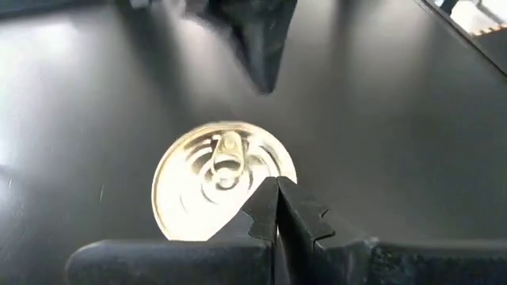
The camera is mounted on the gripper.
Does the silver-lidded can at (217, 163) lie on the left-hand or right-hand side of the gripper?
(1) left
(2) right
(1) left
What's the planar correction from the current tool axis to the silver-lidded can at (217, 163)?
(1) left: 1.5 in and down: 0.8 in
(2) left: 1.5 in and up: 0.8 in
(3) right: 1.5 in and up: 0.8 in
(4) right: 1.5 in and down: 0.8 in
(1) left: 1.5 in and down: 0.8 in
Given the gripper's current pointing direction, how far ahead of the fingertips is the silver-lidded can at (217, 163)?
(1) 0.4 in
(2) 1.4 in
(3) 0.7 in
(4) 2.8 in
(4) 2.8 in
